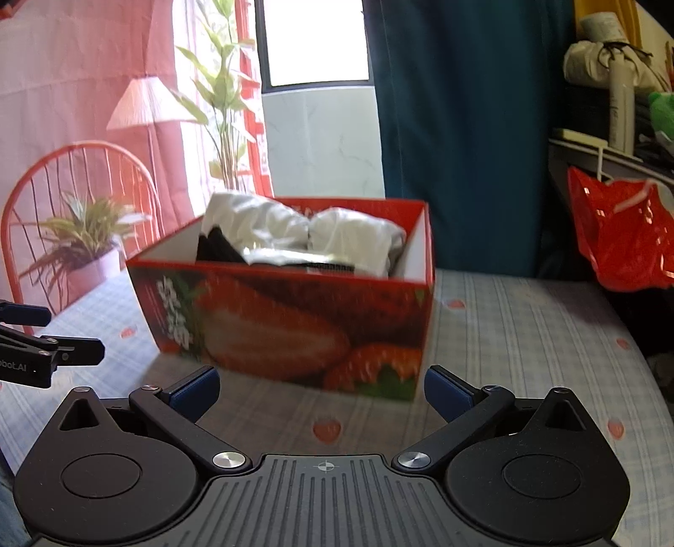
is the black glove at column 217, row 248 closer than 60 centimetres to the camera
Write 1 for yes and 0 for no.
1
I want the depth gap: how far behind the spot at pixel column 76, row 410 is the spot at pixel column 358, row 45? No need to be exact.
156 centimetres.
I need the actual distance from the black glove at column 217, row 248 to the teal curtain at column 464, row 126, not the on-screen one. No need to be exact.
40 centimetres.
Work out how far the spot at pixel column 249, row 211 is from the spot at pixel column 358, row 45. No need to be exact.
203 centimetres.
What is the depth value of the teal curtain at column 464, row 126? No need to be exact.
40 centimetres.
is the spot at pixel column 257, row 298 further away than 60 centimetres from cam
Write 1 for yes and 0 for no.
0
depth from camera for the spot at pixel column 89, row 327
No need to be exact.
41 centimetres.
